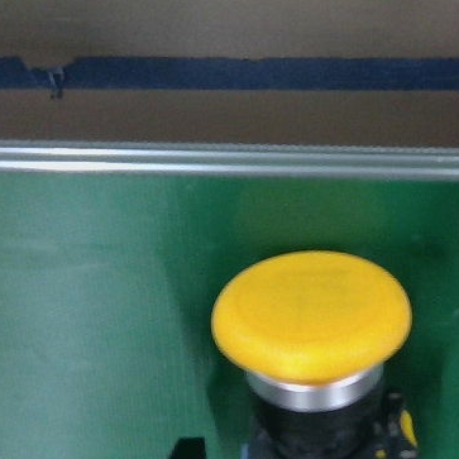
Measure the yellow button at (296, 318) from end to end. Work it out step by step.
Real span ≈ 4.3 cm
Edge pixels: (213, 318), (410, 318)
Span in pixels = 410 - 213 = 197 px
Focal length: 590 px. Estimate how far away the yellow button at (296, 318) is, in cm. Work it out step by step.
Depth = focal length · real span / span in pixels = 590 · 4.3 / 197 = 12.9 cm
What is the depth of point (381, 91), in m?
0.189
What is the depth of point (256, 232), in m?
0.132
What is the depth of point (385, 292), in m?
0.129
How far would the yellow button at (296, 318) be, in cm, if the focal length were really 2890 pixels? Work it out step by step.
Depth = focal length · real span / span in pixels = 2890 · 4.3 / 197 = 63.1 cm
